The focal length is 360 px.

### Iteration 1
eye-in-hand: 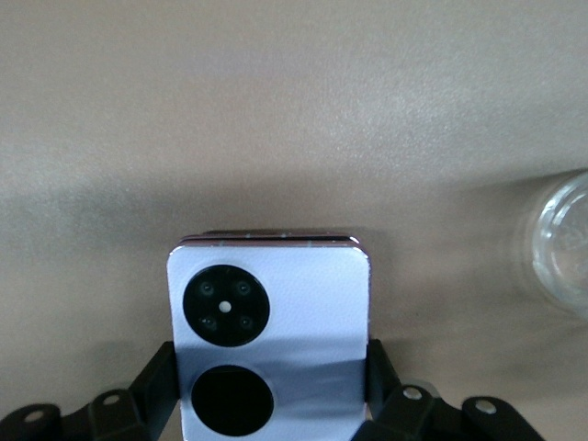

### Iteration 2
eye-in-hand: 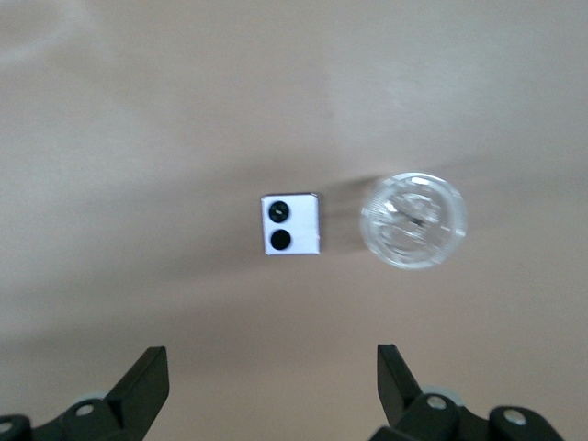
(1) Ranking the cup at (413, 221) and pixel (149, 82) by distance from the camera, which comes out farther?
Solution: pixel (149, 82)
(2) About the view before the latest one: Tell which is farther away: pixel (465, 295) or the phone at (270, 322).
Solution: pixel (465, 295)
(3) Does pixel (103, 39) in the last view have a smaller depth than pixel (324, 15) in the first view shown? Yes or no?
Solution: no
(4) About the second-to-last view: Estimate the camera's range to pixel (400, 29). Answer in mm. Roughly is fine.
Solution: roughly 135 mm
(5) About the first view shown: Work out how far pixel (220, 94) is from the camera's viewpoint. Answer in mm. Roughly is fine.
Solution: roughly 139 mm
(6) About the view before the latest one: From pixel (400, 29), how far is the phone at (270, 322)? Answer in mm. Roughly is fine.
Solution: roughly 120 mm
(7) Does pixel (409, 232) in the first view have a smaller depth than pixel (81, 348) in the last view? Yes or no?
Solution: yes
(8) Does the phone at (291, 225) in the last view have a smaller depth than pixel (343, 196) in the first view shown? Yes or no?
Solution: no
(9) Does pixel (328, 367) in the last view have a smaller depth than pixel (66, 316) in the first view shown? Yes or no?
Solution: no
